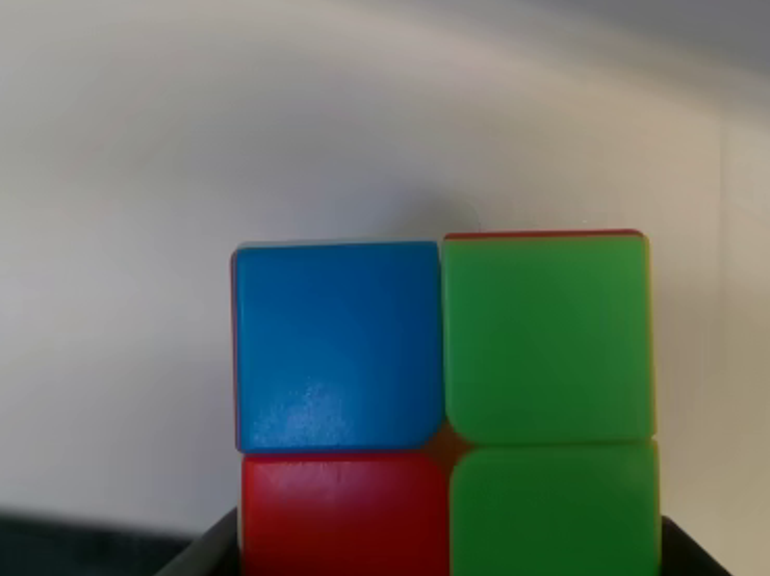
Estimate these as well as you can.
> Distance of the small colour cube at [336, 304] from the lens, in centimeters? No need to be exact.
8
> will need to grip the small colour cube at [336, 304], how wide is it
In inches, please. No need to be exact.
1
